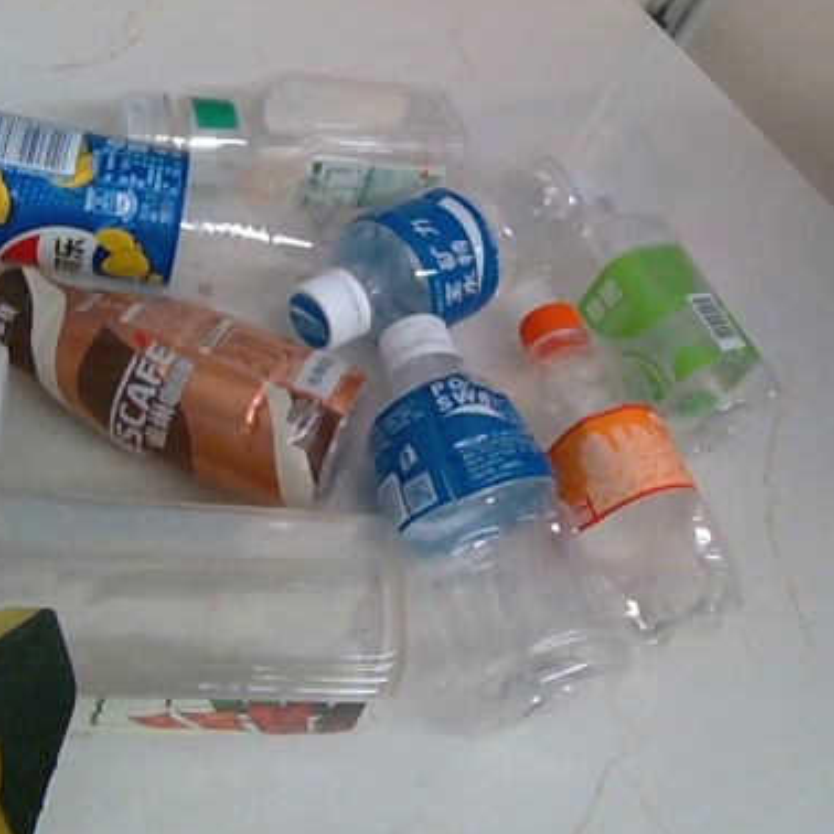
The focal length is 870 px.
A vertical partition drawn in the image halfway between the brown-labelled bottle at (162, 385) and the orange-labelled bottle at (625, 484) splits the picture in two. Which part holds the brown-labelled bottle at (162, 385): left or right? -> Left.
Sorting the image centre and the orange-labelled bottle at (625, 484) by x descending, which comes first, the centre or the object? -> The object.
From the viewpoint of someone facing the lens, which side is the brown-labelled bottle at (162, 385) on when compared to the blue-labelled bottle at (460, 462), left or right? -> Right.
